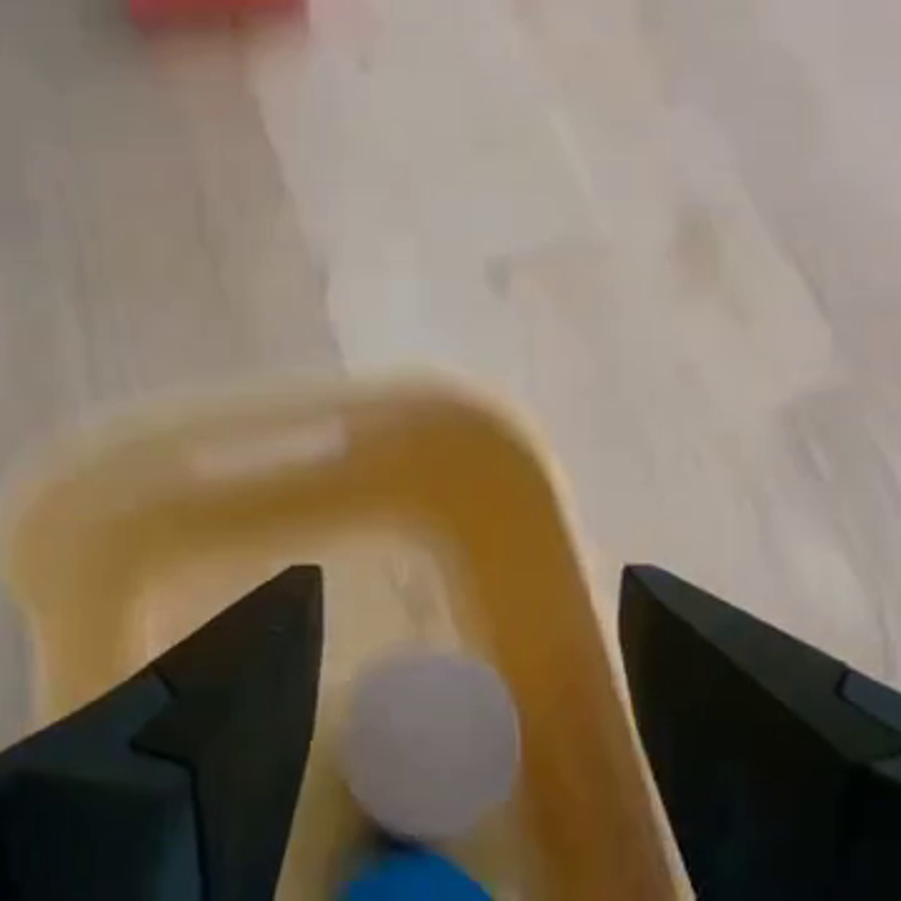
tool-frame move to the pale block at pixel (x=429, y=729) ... Left by 1cm, down by 3cm, forward by 1cm
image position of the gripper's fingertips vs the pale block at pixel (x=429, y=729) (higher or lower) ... Higher
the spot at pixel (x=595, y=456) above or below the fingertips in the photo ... Above
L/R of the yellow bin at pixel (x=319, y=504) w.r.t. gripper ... Left
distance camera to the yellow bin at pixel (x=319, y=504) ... 19cm
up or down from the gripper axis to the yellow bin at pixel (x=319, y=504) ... Down
